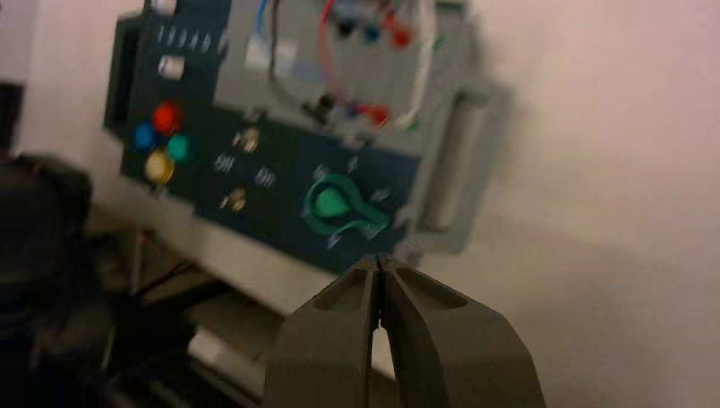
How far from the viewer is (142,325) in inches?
16.53

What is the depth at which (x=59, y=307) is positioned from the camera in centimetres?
41.2

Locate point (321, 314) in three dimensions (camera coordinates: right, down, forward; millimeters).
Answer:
(-9, 27, 86)

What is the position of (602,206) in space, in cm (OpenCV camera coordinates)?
(19.8, 0.4, 29.1)

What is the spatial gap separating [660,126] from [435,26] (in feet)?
0.624

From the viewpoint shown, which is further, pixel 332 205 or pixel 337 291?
pixel 332 205

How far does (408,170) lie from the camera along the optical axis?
0.263 metres

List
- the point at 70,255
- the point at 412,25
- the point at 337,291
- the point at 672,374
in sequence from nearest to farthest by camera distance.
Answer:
1. the point at 337,291
2. the point at 412,25
3. the point at 672,374
4. the point at 70,255

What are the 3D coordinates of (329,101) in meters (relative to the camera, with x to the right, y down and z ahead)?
(-0.022, -0.078, 0.283)

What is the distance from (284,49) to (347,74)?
0.205 ft

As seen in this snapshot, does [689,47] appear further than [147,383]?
No

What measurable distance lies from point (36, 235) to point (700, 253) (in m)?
0.578

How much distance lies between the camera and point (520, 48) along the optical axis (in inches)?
12.04

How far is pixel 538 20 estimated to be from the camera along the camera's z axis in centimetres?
29.9

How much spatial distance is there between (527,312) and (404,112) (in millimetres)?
209

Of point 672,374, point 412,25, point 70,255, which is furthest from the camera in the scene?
point 70,255

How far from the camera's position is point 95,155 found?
53.5 cm

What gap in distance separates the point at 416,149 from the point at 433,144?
13 millimetres

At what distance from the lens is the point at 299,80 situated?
11.53 inches

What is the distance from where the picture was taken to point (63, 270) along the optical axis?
39.1cm

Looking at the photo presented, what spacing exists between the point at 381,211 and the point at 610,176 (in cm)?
18.7

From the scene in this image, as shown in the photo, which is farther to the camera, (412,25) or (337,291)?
(412,25)

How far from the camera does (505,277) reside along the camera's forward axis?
32.5 centimetres
